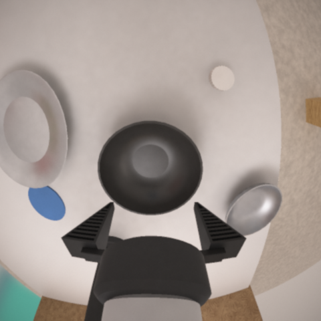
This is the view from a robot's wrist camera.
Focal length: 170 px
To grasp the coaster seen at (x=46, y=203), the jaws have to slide left.
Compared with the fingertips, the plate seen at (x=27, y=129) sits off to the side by 0.238 meters to the left.
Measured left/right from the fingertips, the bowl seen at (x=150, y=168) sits 0.008 meters to the left.
